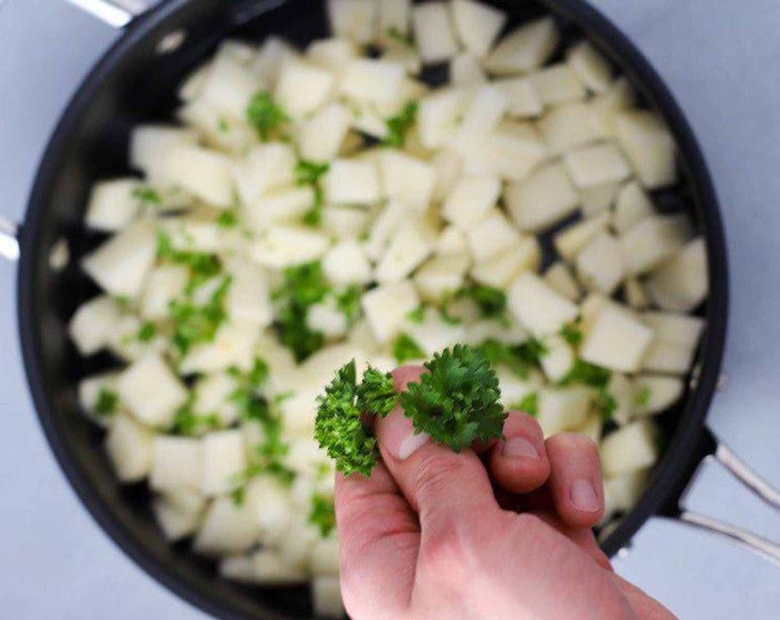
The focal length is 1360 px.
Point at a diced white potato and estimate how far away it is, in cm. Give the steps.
Position in the image: (288, 246)
Endpoints: (250, 252), (329, 242)
Span in pixels = √((329 - 250)² + (252 - 242)²) = 80 px
Physical span ≈ 3.0 cm
Distance = focal length × physical span / span in pixels = 1360 × 3.0 / 80 = 51.0 cm
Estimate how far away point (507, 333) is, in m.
0.50
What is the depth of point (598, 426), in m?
0.49
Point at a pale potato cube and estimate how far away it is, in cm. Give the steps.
Position in the image: (648, 147)
Endpoints: (629, 112), (667, 186)
Span in pixels = √((667 - 629)² + (186 - 112)²) = 83 px
Physical span ≈ 3.0 cm
Distance = focal length × physical span / span in pixels = 1360 × 3.0 / 83 = 49.2 cm
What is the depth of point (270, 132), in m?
0.52
